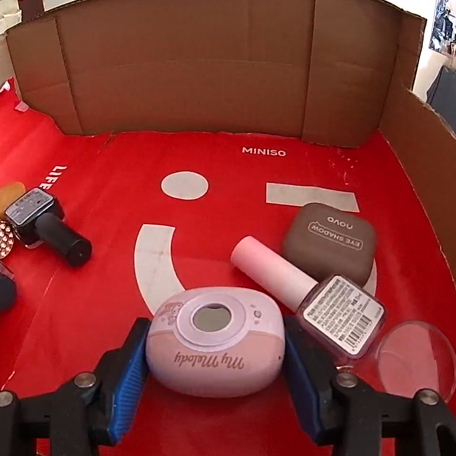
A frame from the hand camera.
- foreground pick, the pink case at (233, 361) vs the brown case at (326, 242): the pink case
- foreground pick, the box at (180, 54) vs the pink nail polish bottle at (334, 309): the pink nail polish bottle
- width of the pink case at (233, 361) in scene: 4.8 cm
